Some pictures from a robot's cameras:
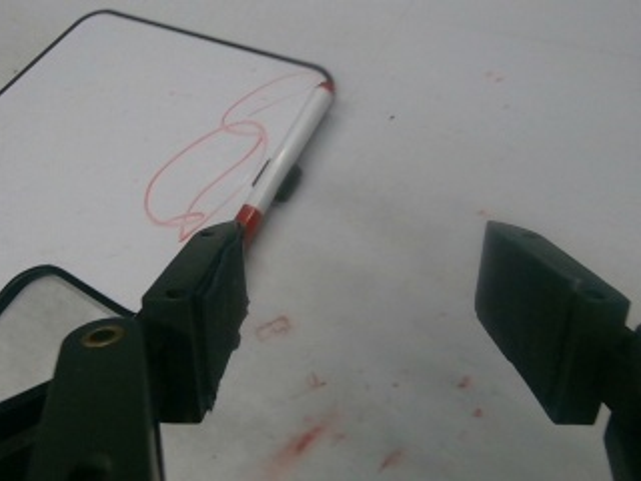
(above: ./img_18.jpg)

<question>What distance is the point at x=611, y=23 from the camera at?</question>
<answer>around 22.1 cm</answer>
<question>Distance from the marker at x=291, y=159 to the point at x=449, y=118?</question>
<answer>around 7.9 cm</answer>
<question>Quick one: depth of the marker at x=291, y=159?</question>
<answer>around 20.8 cm</answer>
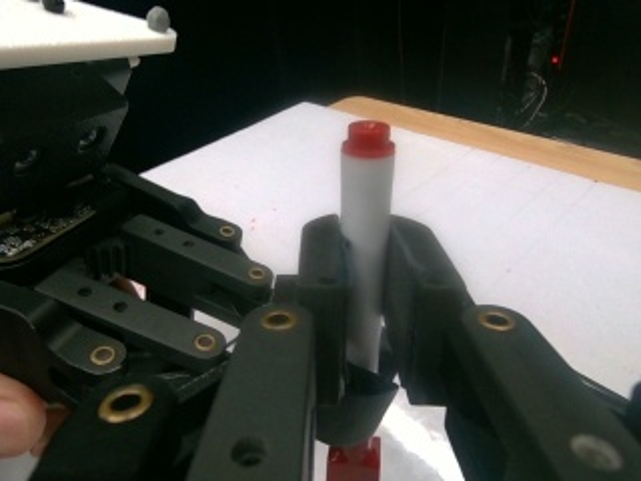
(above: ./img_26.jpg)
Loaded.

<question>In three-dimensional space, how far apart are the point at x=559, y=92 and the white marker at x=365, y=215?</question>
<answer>around 194.1 cm</answer>
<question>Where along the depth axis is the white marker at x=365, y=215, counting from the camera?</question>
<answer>around 9.1 cm</answer>
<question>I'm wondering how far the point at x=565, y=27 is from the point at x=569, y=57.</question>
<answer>around 11.2 cm</answer>
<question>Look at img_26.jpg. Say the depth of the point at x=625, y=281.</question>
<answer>around 27.8 cm</answer>
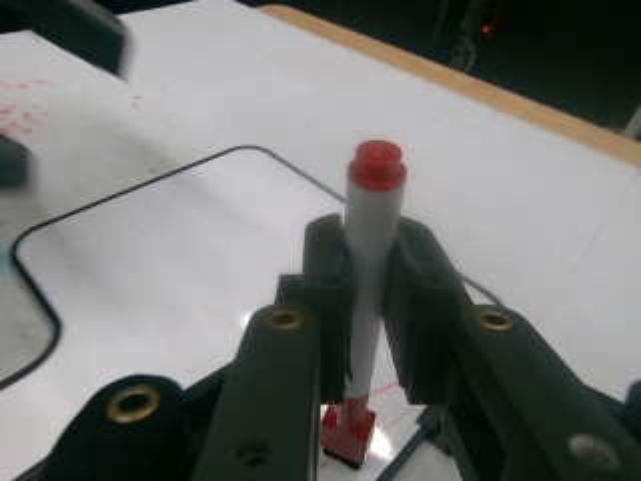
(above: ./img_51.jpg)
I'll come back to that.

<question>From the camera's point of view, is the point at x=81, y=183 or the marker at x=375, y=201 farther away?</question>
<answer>the point at x=81, y=183</answer>
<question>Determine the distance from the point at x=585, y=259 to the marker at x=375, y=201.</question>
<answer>around 21.6 cm</answer>
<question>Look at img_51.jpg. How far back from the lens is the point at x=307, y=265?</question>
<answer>around 8.4 cm</answer>
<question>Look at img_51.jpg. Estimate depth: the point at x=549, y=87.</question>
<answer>around 156.5 cm</answer>
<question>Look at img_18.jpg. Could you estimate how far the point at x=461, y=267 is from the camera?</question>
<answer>around 17.3 cm</answer>
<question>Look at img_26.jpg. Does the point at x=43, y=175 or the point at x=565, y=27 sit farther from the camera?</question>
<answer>the point at x=565, y=27</answer>
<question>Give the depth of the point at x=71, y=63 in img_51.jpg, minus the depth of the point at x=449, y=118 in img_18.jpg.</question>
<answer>17.0 cm</answer>
